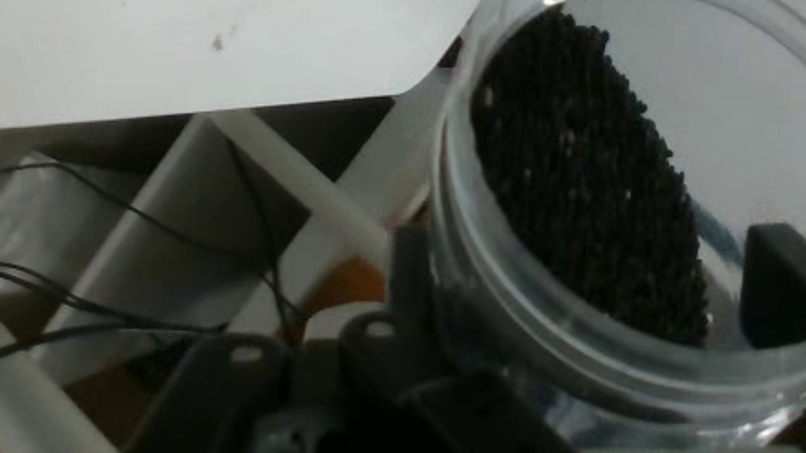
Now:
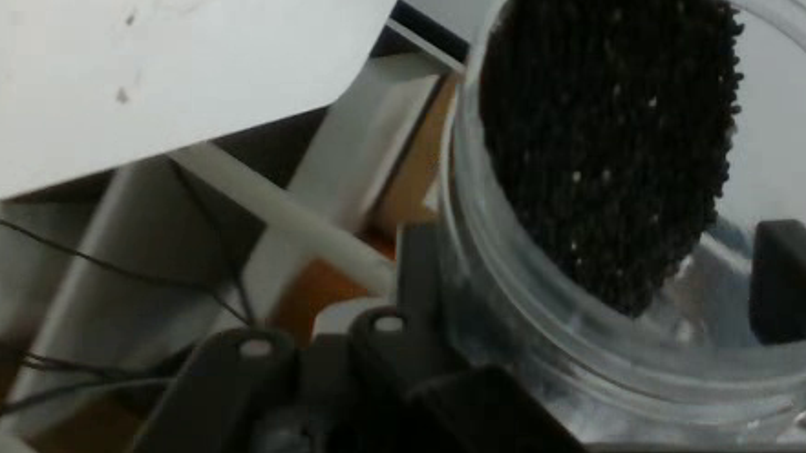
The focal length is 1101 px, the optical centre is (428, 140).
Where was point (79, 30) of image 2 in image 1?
out of view
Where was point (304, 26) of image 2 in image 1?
[392, 8]
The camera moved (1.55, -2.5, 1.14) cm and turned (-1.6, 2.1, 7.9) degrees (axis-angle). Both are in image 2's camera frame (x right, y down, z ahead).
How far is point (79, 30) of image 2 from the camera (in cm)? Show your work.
In image 1: out of view, so can't triangulate
Depth by eye ≈ 45.5 cm
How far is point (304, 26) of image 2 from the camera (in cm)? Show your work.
In image 1: (392, 8)
Lens distortion: small
Corrected for the turn = (392, 8) rotated by (1.6, -2.1, -7.9) degrees = (331, -14)
Shift in y = -14 - 26 = -40 px
Pixels from centre = -14 - 140 = -154 px
Depth = (focal length × move down - pixels from centre × move ahead) / shift = (1101 × (-2.5) - (-154) × 1.14) / (-40) = (-2752.5 - (-175.56)) / (-40) = -2576.94 / (-40) = 64.4 cm
